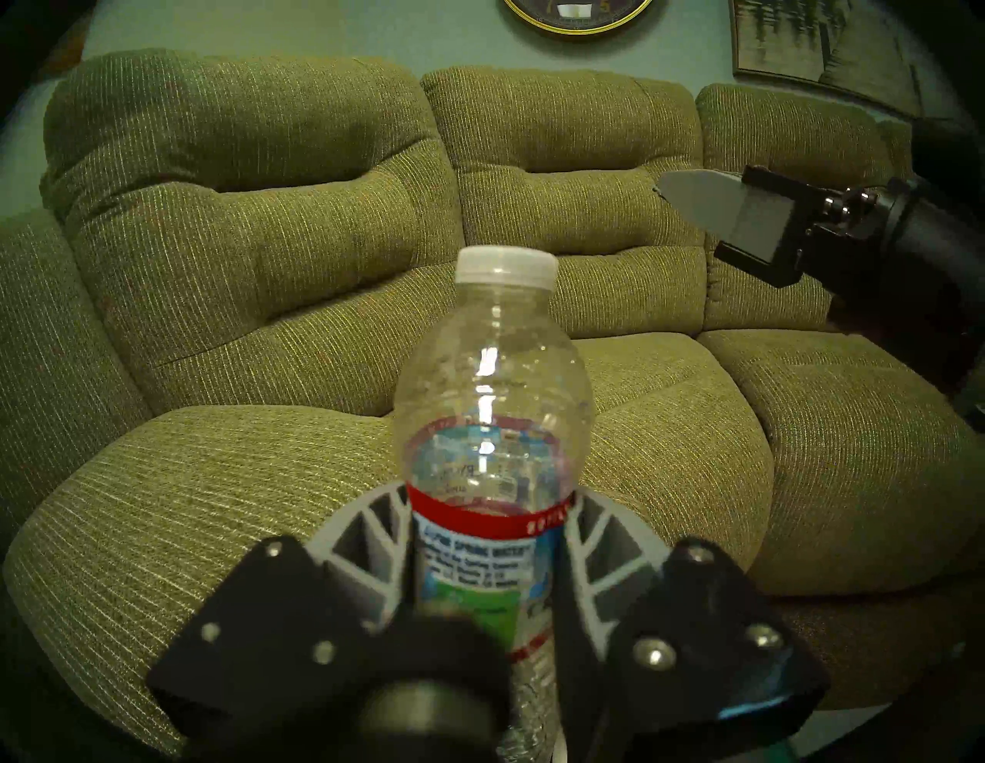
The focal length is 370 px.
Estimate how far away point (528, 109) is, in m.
0.775
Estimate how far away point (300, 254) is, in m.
0.531
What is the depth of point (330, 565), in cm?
7.7
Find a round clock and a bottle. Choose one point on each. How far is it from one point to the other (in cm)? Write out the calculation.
Round clock: pixel (590, 17), depth ≈ 102.6 cm
Bottle: pixel (494, 409), depth ≈ 9.2 cm
Gap across the image ≈ 125.4 cm
Depth gap = 102.6 - 9.2 = 93.4 cm
Distance = √(gap across the image² + depth gap²) = √(125.4² + 93.4²) = 156.4 cm
